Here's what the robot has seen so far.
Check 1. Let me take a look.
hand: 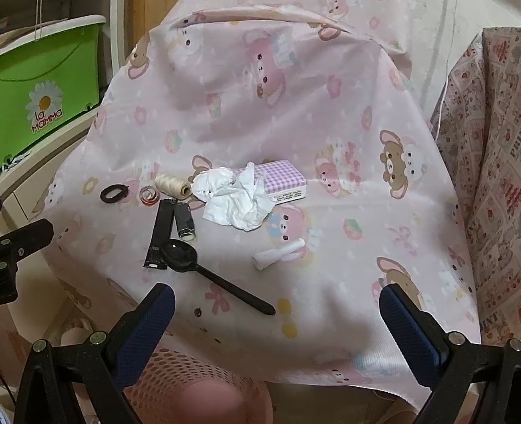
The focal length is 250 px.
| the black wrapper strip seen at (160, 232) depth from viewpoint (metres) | 0.233 |
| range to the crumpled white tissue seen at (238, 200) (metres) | 0.240 |
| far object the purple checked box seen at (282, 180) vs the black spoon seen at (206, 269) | purple checked box |
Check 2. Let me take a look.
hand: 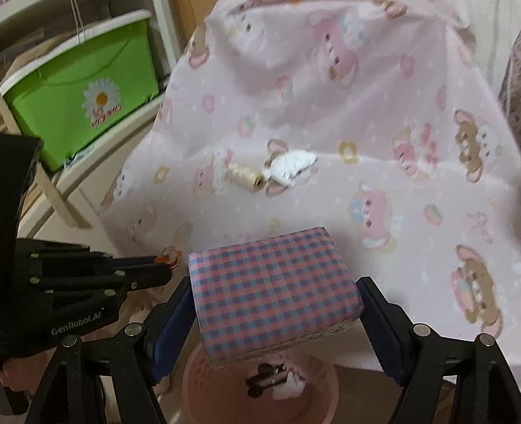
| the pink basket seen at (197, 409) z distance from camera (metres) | 0.292 |
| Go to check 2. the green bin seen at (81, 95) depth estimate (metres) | 0.413 |
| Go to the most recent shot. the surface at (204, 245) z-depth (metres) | 0.238 |
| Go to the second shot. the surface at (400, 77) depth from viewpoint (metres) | 0.202 |
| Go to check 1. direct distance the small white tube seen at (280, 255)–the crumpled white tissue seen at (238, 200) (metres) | 0.067 |
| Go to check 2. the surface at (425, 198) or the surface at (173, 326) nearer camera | surface at (173, 326) |
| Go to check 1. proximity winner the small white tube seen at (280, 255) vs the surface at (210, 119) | small white tube seen at (280, 255) |
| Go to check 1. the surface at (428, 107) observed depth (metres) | 0.366 |
